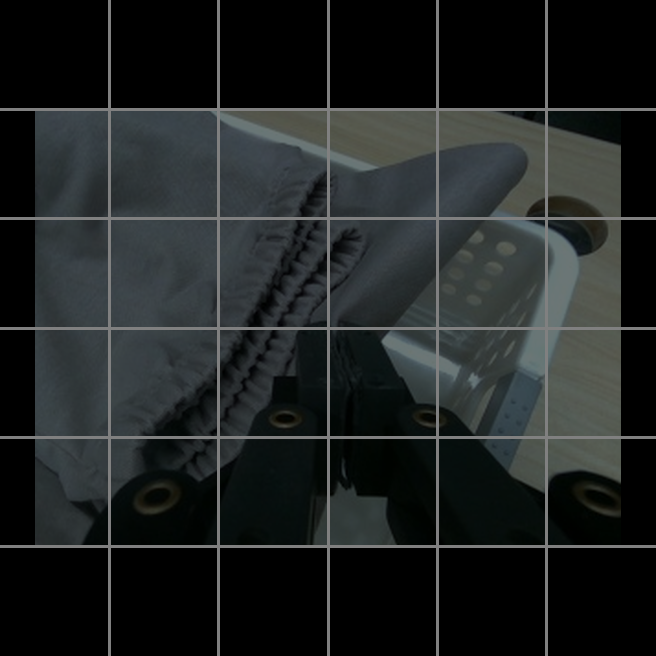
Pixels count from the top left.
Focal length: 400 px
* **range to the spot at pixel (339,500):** 212 mm
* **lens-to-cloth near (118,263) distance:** 192 mm
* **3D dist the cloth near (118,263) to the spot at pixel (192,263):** 38 mm
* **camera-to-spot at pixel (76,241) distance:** 188 mm
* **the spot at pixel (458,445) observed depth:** 65 mm
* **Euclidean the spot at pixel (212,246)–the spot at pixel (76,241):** 68 mm
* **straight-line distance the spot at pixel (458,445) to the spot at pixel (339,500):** 165 mm
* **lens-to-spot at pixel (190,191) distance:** 192 mm
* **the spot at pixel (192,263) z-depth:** 191 mm
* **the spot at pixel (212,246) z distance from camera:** 192 mm
